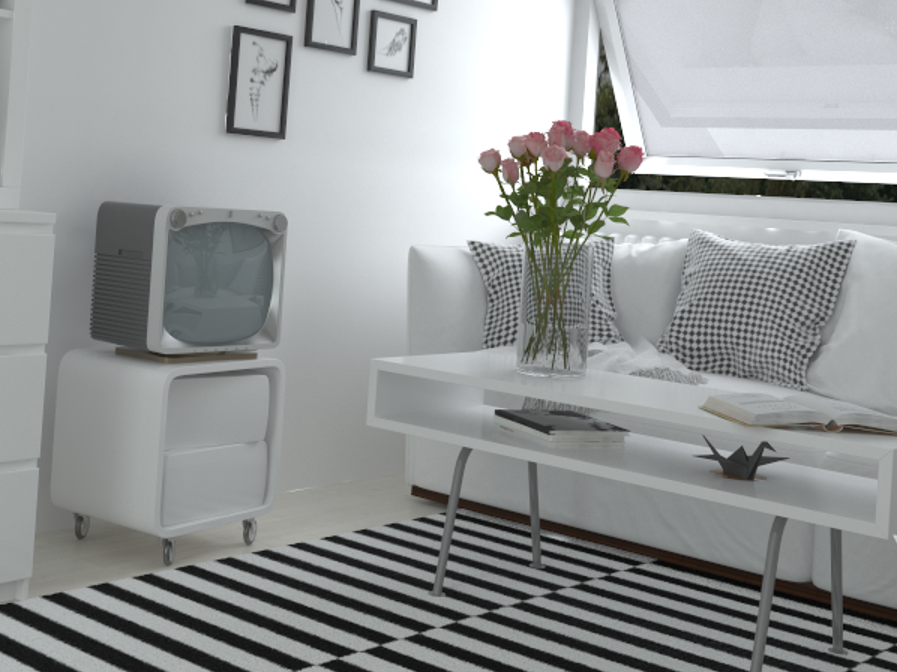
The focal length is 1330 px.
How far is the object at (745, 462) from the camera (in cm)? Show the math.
Edges: (700, 455), (784, 460)
Actual size ~ 17.3 cm
Size in pixels = sqrt((784 - 700)**2 + (460 - 455)**2) = 84 px
Distance = focal length * actual size / size in pixels = 1330 * 17.3 / 84 = 273.9 cm
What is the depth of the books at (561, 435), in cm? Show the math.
Edges: (496, 424), (626, 435)
Actual size ~ 30.2 cm
Size in pixels = sqrt((626 - 496)**2 + (435 - 424)**2) = 130 px
Distance = focal length * actual size / size in pixels = 1330 * 30.2 / 130 = 309.0 cm
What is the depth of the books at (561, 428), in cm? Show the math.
Edges: (494, 419), (626, 436)
Actual size ~ 30.6 cm
Size in pixels = sqrt((626 - 494)**2 + (436 - 419)**2) = 133 px
Distance = focal length * actual size / size in pixels = 1330 * 30.6 / 133 = 306.0 cm
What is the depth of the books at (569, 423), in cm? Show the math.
Edges: (496, 421), (628, 431)
Actual size ~ 30.5 cm
Size in pixels = sqrt((628 - 496)**2 + (431 - 421)**2) = 132 px
Distance = focal length * actual size / size in pixels = 1330 * 30.5 / 132 = 307.3 cm
